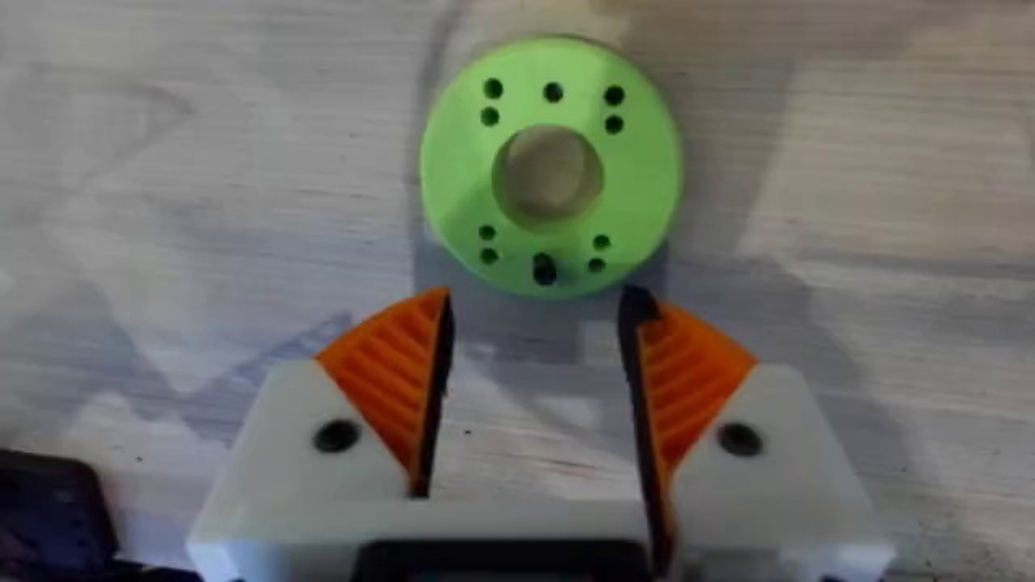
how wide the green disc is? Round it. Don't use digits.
Nine centimetres
